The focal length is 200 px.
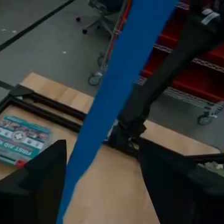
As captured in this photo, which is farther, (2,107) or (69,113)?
(69,113)

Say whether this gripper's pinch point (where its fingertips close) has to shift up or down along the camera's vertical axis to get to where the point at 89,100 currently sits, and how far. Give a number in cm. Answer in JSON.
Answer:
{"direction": "up", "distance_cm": 6.0}

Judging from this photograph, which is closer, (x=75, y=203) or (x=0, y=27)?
(x=75, y=203)

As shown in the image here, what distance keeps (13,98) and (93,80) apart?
152.3 centimetres

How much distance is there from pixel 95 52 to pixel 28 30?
93.8cm

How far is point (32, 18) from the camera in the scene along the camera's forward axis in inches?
110.50

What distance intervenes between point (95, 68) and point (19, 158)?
2026 mm

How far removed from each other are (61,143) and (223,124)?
2509mm

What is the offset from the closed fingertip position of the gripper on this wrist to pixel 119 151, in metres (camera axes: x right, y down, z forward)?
(0.027, 0.100, 0.511)

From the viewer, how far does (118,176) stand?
1.834ft

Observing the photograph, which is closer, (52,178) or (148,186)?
(52,178)

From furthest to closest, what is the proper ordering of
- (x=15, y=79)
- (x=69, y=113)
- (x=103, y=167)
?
1. (x=15, y=79)
2. (x=69, y=113)
3. (x=103, y=167)

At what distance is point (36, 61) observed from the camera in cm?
213.7

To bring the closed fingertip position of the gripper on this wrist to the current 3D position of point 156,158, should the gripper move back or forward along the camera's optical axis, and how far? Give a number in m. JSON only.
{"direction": "back", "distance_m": 0.022}

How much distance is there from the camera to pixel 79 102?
0.706 m

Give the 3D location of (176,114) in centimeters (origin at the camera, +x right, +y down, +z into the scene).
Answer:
(64.8, 2.9, 216.6)

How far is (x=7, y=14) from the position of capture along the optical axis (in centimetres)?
269.3

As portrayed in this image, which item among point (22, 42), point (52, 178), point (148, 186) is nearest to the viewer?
point (52, 178)

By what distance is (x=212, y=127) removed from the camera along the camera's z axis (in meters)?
2.214

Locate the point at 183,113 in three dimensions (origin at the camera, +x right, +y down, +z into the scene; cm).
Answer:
(73.3, 1.7, 222.1)

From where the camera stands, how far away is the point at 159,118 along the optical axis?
2051mm

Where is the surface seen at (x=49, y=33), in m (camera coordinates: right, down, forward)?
(-0.851, -1.072, 2.650)

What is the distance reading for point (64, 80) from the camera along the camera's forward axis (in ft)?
6.745

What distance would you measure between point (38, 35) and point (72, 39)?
1.538 ft

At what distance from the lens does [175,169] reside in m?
0.074

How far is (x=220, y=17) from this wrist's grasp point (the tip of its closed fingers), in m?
0.408
